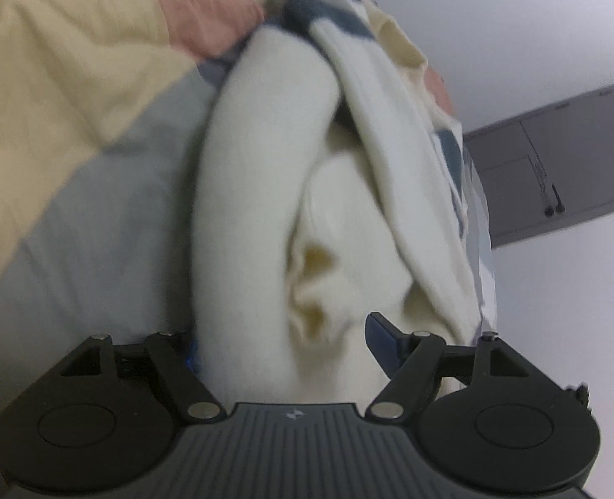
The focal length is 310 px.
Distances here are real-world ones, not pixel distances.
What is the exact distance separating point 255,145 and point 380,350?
117 mm

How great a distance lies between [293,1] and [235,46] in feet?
0.25

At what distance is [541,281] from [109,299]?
146.1cm

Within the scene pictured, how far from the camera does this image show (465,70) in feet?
4.82

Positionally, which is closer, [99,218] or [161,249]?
[99,218]

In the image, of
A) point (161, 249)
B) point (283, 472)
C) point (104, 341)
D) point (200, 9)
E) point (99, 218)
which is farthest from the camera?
point (200, 9)

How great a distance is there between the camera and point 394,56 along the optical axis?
46.9cm

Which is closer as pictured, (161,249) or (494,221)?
(161,249)

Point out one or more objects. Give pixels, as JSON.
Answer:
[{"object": "cream sweater", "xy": [264, 218]}]

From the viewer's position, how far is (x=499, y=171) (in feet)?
4.99

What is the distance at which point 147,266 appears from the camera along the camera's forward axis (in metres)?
0.14

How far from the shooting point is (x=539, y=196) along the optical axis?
1.25m

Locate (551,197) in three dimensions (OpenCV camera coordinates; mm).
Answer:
(1251, -258, 1198)

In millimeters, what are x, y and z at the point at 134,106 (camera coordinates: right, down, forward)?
(-94, -78, 138)

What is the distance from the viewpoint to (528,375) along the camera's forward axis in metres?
0.07

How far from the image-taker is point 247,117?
0.16 metres

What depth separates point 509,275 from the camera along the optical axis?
3.929 feet

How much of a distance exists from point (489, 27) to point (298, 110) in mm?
1867
